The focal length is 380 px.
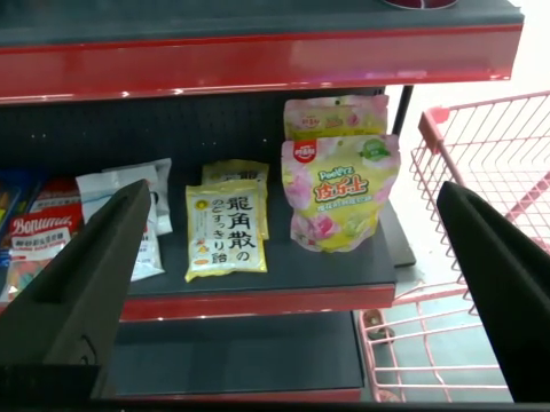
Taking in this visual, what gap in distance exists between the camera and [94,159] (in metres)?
0.745

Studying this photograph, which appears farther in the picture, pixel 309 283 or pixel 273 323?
pixel 273 323

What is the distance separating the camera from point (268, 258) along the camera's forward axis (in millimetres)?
644

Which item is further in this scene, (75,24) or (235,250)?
(235,250)

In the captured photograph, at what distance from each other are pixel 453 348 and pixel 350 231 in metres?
0.733

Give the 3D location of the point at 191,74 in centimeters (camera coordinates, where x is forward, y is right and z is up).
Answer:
(27.8, -6.4, 9.9)

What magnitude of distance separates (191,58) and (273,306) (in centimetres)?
43.9

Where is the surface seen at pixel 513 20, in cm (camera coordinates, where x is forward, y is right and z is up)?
(28.3, 17.8, 13.9)

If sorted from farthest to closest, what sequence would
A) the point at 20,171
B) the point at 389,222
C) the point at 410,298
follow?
the point at 389,222 → the point at 410,298 → the point at 20,171

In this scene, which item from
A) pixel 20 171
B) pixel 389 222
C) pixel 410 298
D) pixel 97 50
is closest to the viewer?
pixel 97 50

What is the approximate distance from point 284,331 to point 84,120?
2.270 ft

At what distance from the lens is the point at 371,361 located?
3.215 ft

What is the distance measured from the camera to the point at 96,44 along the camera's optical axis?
0.876 feet

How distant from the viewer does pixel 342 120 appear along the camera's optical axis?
1.987 feet

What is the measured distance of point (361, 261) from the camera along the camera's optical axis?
0.650 m

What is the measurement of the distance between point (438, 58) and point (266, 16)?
5.32 inches

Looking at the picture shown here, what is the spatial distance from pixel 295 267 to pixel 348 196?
0.155 meters

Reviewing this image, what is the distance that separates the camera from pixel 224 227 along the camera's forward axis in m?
0.648

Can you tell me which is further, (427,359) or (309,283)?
(427,359)

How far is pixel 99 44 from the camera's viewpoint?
0.876 ft

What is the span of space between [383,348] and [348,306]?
0.556 m

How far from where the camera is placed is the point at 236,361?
36.74 inches

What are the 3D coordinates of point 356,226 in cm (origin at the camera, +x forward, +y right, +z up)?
(62.6, 13.3, -3.4)
